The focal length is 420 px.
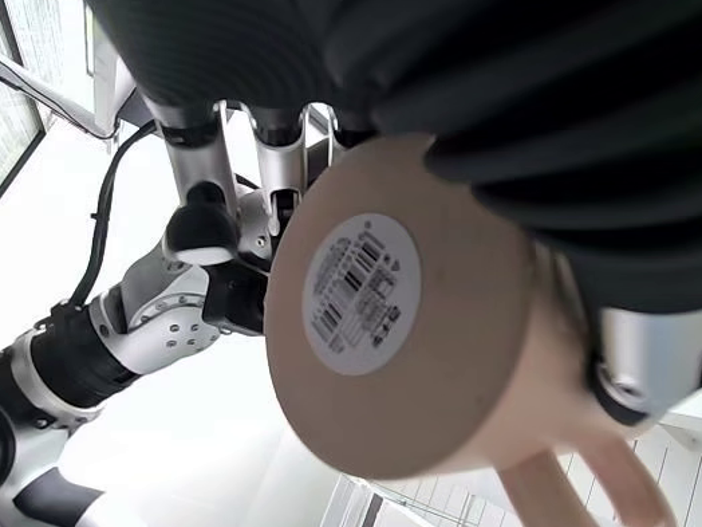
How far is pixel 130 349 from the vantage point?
0.917 ft

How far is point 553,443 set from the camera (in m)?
0.09

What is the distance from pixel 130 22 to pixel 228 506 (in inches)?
82.79

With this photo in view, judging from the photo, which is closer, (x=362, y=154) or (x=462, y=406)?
(x=462, y=406)

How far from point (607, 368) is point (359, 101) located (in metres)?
0.07

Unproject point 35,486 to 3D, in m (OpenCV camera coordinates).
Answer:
(-0.244, 0.172, 0.310)

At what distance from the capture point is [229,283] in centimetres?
23.2

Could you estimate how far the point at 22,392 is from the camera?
28.8 centimetres

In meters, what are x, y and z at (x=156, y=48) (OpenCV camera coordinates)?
(-0.032, -0.035, 0.074)

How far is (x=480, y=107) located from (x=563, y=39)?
1.1 cm

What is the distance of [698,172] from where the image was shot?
49mm

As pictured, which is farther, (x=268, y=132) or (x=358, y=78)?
(x=268, y=132)

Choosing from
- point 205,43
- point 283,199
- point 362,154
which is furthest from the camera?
point 283,199

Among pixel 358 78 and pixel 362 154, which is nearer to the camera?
pixel 358 78

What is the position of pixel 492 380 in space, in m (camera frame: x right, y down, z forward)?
(0.025, 0.020, 0.071)

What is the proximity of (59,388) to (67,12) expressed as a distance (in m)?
2.07

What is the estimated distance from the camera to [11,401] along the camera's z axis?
287 mm

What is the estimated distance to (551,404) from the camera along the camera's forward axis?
3.03 inches

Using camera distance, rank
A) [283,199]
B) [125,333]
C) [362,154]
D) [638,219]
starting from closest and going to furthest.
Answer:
1. [638,219]
2. [362,154]
3. [283,199]
4. [125,333]

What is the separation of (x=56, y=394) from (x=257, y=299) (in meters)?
0.18

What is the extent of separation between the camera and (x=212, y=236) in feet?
0.42

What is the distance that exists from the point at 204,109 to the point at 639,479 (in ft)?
0.45

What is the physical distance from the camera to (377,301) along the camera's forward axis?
9.1cm
